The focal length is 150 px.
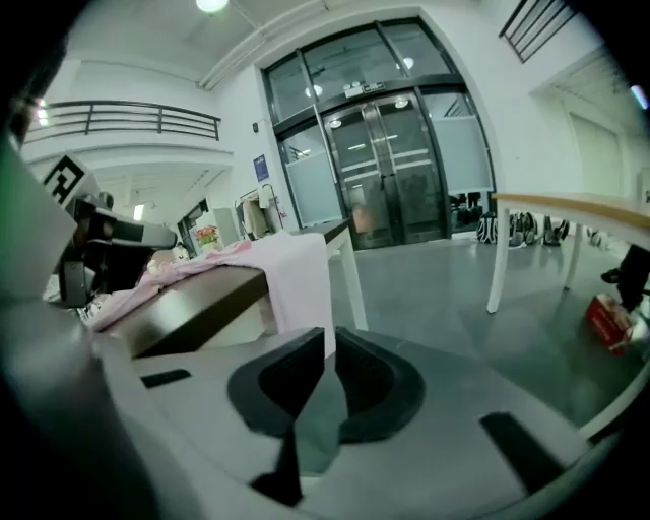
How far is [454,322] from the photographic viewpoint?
0.801 metres

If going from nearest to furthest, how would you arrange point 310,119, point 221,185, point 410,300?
point 410,300, point 310,119, point 221,185

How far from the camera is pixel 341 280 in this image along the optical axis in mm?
1867

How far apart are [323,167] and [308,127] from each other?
828 millimetres

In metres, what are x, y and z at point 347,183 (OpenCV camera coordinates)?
(0.332, -1.165, 2.383)

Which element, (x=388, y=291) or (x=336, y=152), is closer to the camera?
(x=388, y=291)

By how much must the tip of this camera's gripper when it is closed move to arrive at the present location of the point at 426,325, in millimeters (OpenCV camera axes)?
(674, 434, 774)

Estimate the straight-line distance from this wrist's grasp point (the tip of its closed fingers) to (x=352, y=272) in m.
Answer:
0.543

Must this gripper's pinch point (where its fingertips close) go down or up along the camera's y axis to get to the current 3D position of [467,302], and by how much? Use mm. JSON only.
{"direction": "down", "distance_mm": 316}

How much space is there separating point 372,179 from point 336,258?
143.3 cm

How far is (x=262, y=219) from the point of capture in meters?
2.497

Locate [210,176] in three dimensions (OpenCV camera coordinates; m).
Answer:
(-2.797, -1.860, 2.905)

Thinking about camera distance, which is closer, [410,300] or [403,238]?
[410,300]

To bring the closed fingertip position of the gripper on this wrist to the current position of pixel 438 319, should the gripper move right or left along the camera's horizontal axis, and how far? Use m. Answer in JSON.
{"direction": "right", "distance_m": 0.776}

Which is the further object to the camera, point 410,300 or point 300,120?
point 300,120

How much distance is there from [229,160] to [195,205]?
2.676 metres

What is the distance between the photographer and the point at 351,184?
2363 mm

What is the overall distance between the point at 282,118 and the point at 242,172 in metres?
1.354

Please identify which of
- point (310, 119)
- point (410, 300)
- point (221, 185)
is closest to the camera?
point (410, 300)

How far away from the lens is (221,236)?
287.8cm

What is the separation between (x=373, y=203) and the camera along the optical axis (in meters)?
2.354

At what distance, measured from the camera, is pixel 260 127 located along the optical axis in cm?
220.4

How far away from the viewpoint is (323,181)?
2542mm

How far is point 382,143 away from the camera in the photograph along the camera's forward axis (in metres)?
1.981

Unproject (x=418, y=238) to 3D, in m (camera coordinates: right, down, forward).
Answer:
(1.486, -0.257, 2.276)

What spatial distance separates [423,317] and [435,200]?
1.910 m

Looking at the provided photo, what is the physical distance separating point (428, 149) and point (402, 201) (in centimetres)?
90.2
